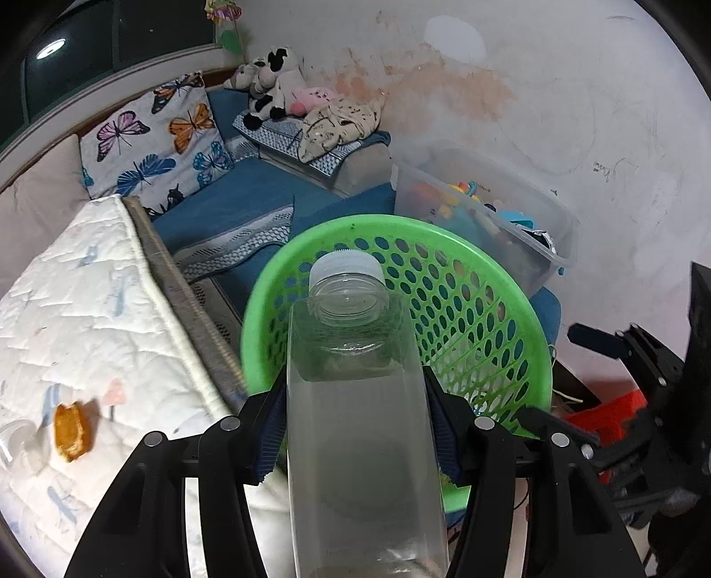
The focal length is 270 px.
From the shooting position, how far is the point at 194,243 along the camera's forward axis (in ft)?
2.262

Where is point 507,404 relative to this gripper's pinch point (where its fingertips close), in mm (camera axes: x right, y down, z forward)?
(151, 66, 97)

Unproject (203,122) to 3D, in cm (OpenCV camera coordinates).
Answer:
(-58.6, -69.7, 76.8)

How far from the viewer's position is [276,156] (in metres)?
0.957

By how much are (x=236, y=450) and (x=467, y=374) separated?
0.307 meters

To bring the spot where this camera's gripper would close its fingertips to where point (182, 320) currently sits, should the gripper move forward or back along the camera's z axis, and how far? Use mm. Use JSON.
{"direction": "forward", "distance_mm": 67}

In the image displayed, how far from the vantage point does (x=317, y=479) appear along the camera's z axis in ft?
0.246

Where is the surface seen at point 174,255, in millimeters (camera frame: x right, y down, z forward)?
(-520, -135, 658)

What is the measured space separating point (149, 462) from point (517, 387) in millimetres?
281

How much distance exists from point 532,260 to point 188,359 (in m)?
0.558

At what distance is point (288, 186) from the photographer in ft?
2.914

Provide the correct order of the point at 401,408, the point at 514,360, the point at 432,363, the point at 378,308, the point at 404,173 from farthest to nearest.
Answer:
the point at 404,173 > the point at 432,363 > the point at 514,360 > the point at 378,308 > the point at 401,408

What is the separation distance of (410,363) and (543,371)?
18.6 cm

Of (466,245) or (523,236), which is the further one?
(523,236)

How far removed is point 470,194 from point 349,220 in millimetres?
492

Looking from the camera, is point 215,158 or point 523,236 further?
point 215,158

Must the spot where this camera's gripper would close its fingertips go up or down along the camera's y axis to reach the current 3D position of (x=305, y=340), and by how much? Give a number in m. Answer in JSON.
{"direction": "up", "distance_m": 0.020}

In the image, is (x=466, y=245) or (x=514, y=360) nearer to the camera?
(x=514, y=360)

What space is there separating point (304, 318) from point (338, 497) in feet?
0.232

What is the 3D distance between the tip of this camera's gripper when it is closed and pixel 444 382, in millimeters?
271

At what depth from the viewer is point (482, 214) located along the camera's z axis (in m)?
0.461

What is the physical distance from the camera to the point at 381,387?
9.6cm

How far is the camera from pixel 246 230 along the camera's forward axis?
0.715m

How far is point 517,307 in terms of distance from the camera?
0.815 ft

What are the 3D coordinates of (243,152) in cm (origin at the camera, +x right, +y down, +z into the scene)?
(-49.9, -67.0, 102.2)

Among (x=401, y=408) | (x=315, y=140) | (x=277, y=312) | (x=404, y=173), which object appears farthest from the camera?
(x=315, y=140)

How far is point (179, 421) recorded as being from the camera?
14.0cm
